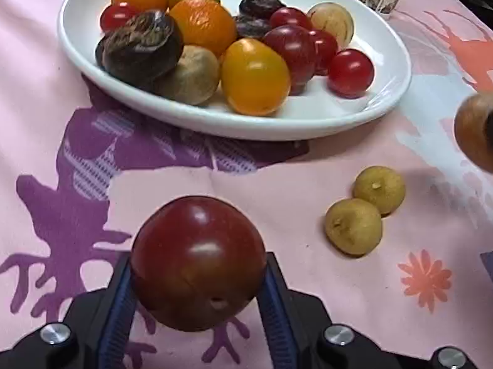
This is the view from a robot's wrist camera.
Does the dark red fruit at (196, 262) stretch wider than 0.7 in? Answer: Yes.
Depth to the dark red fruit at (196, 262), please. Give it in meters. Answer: 0.097 m.
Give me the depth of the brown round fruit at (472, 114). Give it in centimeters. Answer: 13.7 cm.
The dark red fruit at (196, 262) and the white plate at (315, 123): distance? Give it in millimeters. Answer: 109 mm.
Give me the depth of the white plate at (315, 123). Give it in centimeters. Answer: 17.9 cm.
